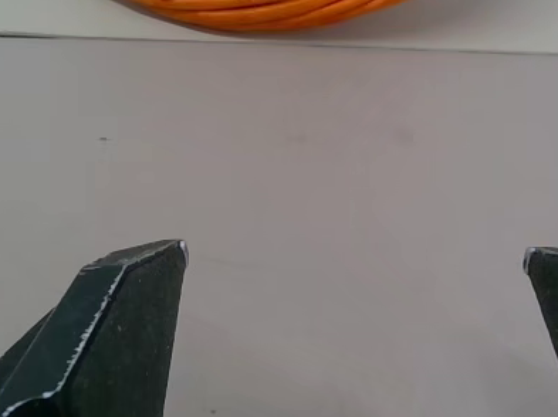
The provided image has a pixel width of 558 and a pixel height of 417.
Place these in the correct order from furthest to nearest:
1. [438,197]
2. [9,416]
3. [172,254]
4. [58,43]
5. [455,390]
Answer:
[58,43] → [438,197] → [455,390] → [172,254] → [9,416]

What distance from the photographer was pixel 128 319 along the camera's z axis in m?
0.073

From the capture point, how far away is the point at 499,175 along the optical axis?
18.7 centimetres

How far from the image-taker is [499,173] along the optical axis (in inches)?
7.40

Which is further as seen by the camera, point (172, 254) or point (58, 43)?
point (58, 43)

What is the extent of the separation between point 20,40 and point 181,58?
2.83 inches

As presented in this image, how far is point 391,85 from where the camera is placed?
229 millimetres

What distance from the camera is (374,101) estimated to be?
220mm

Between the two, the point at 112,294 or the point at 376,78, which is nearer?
the point at 112,294

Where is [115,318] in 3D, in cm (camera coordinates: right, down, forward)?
(-2.0, 1.3, 6.9)

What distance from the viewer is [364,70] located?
0.238m

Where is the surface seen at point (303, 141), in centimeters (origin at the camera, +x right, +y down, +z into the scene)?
(0.9, -2.4, 20.0)

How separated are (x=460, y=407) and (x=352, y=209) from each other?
7.1cm

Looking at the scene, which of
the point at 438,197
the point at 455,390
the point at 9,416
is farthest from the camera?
the point at 438,197

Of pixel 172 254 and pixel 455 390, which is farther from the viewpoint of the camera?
pixel 455 390

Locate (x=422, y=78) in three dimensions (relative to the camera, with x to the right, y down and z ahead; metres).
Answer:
(0.061, -0.055, 0.235)

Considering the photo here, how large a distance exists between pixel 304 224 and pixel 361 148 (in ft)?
0.149

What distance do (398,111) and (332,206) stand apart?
63mm

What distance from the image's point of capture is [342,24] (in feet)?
0.885

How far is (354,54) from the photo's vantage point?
248 millimetres

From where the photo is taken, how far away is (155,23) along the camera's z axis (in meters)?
0.266

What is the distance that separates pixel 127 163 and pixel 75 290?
12.3 centimetres

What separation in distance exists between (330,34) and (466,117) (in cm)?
8.2
